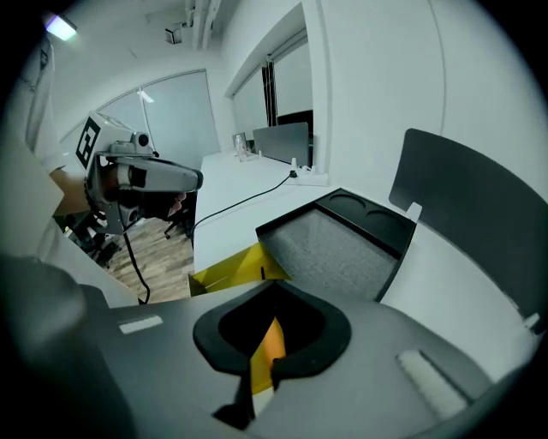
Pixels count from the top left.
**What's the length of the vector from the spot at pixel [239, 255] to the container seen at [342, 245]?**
7.1 in

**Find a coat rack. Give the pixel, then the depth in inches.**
There isn't a coat rack in this view.

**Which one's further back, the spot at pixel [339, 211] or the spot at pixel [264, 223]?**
the spot at pixel [264, 223]

